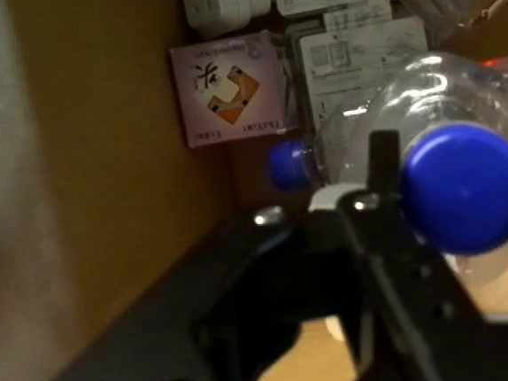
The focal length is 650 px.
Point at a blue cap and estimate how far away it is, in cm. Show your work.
Location: (465, 194)
Opposite edges: (464, 124), (464, 254)
Span in pixels = 254 − 124 = 130 px
Actual span ≈ 2.9 cm
Depth = focal length × actual span ÷ span in pixels = 650 × 2.9 ÷ 130 = 14.5 cm
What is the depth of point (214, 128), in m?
0.387
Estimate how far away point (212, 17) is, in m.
0.392
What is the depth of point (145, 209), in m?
0.334
